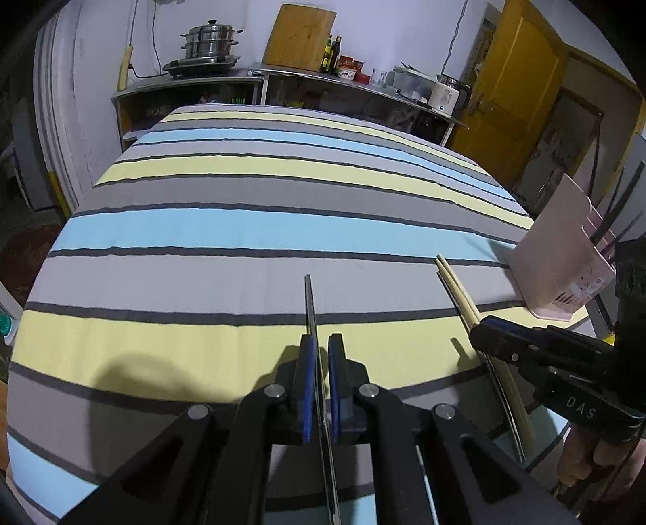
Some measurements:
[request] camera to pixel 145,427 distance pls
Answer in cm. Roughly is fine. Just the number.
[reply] 8
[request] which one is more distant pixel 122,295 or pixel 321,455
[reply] pixel 122,295
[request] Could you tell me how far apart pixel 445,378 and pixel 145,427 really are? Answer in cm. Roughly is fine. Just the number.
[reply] 17
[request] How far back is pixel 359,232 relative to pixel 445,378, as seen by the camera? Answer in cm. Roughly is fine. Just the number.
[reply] 7
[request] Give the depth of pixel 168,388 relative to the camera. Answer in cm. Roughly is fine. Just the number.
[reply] 10
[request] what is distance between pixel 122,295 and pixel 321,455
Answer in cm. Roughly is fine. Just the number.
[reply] 15
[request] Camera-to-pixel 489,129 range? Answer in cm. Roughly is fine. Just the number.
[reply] 109
